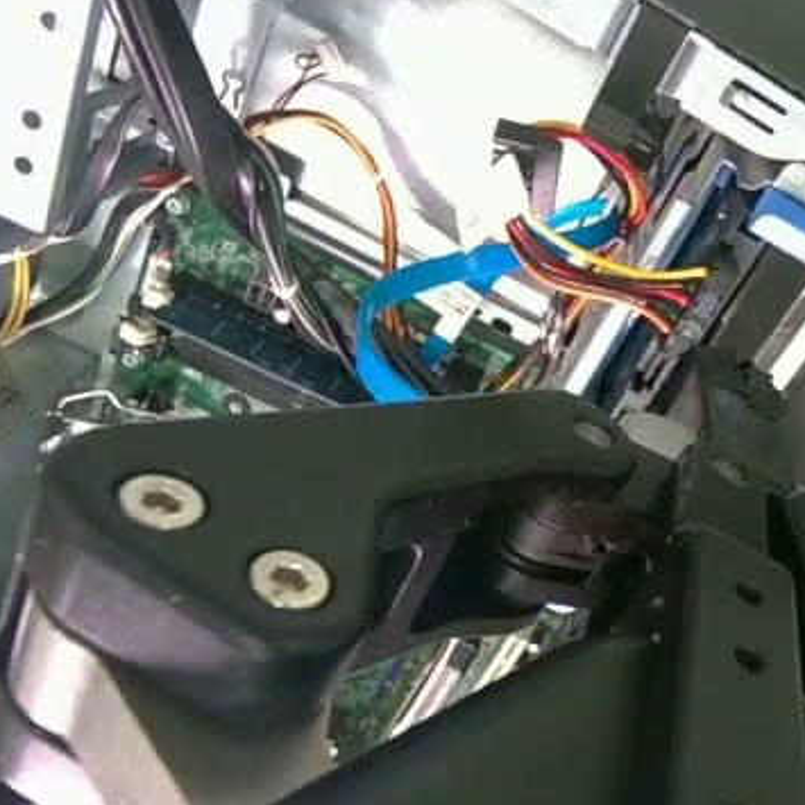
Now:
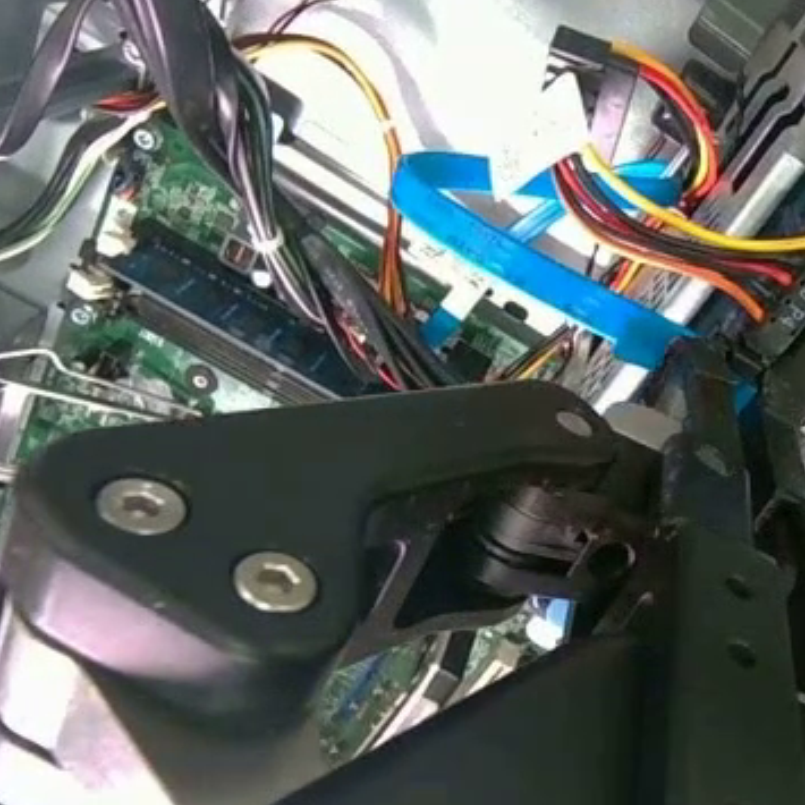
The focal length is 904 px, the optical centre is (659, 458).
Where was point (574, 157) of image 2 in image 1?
[520, 218]
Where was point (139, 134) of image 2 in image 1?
[170, 203]
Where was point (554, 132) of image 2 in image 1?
[503, 199]
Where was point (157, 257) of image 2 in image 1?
[192, 305]
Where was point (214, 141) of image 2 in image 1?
[237, 211]
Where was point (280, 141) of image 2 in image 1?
[289, 198]
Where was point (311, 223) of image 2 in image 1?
[321, 268]
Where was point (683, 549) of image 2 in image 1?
on the gripper
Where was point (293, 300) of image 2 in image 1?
[310, 333]
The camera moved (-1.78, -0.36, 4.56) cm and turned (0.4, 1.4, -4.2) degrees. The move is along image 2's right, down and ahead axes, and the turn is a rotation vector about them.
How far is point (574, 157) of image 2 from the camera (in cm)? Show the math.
Same point in image 1: (520, 218)
Lens distortion: small
Corrected for the turn = (520, 218) rotated by (-0.4, -1.4, 4.2) degrees = (515, 213)
Parallax in x = 515 - 574 = -59 px
Pixels from centre = 515 - 659 = -144 px
Depth = (focal length * move right - pixels from centre * move ahead) / parallax = (904 * (-1.78) - (-144) * 4.56) / (-59) = (-1609.12 - (-656.64)) / (-59) = -952.48 / (-59) = 16.1 cm
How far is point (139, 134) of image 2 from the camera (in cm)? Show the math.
Same point in image 1: (170, 203)
Lens distortion: too large to triangulate
Estimated depth ~ 27.5 cm
